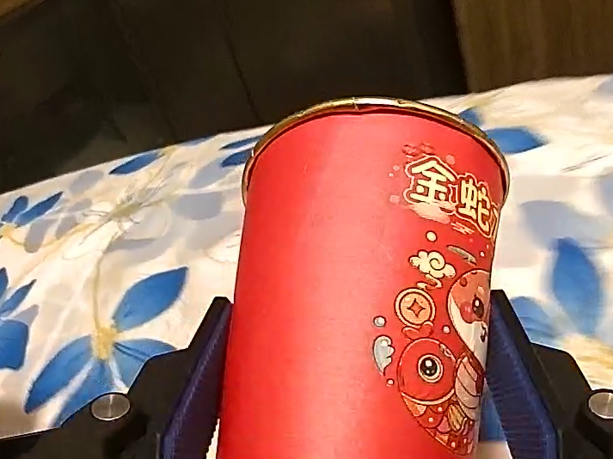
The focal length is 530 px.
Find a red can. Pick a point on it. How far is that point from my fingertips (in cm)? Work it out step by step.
Where the fingertips would meet: at (361, 321), depth ≈ 12.9 cm
Red can: at (356, 352), depth ≈ 8.7 cm
Ahead = object depth - fingertip depth = 8.7 - 12.9 = -4.2 cm
Right of the fingertips ≈ -0.1 cm
Down from the fingertips ≈ -0.6 cm
Total distance = sqrt(ahead^2 + right^2 + down^2) = sqrt((-4.2)^2 + (-0.1)^2 + (-0.6)^2) = 4.2 cm
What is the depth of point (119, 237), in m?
0.304
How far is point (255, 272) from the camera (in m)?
0.105
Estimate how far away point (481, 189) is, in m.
0.116
